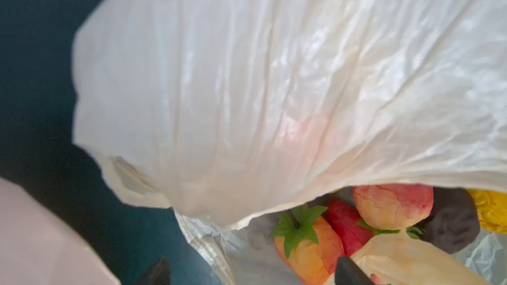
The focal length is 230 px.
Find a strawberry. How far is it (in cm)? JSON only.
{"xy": [306, 239], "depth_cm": 16.2}
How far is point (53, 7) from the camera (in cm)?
15.3
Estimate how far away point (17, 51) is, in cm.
15.3
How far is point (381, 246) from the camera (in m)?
0.138
